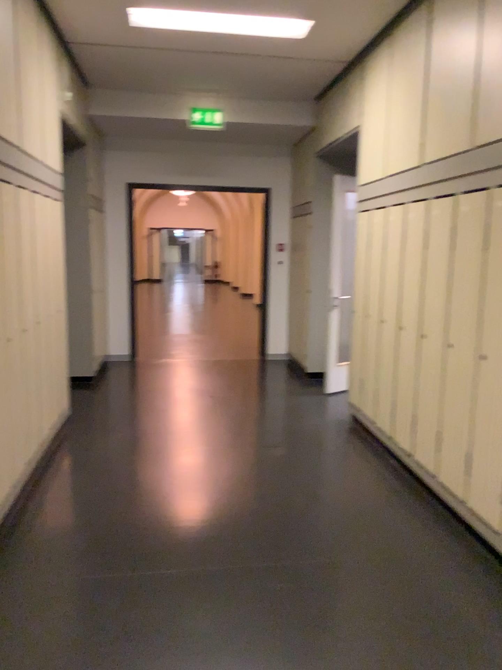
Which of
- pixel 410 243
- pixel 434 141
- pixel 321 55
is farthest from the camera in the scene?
pixel 321 55

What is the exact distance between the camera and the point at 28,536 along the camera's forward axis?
277cm

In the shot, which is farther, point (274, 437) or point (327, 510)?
point (274, 437)

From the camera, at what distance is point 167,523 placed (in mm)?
2924

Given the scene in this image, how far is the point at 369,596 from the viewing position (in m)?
2.35

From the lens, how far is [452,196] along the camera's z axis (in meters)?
3.05

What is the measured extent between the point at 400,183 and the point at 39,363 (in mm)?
2567

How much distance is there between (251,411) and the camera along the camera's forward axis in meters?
4.98

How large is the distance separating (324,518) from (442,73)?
255 cm

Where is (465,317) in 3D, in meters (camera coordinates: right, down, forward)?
(1.10, -0.06, 2.81)

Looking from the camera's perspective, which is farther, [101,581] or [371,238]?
[371,238]

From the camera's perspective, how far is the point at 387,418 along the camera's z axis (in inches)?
148

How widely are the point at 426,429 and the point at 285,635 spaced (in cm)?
156

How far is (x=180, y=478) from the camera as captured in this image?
3.49m

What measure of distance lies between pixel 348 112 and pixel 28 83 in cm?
260

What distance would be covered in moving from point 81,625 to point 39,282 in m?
1.92

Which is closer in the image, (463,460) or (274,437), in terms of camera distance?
(463,460)

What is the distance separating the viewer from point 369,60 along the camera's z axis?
425cm

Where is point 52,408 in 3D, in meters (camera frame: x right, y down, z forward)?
(-1.29, 0.53, 3.62)

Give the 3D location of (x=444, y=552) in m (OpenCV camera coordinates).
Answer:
(0.95, 1.10, 2.70)

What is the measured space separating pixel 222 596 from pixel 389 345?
2.02 metres

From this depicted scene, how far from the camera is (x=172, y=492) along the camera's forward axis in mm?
3305

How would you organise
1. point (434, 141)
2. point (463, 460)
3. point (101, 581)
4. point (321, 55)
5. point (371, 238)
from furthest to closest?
point (321, 55) → point (371, 238) → point (434, 141) → point (463, 460) → point (101, 581)
